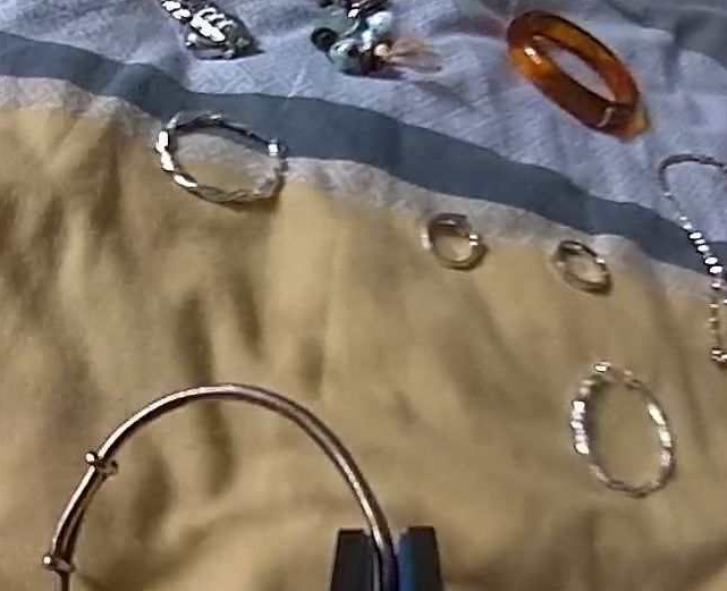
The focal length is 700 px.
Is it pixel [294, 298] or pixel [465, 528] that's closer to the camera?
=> pixel [465, 528]
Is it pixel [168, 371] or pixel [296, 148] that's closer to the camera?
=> pixel [168, 371]
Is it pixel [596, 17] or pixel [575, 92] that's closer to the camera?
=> pixel [575, 92]
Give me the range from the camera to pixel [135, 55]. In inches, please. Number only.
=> 8.5
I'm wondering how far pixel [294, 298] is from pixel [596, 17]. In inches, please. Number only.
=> 11.2
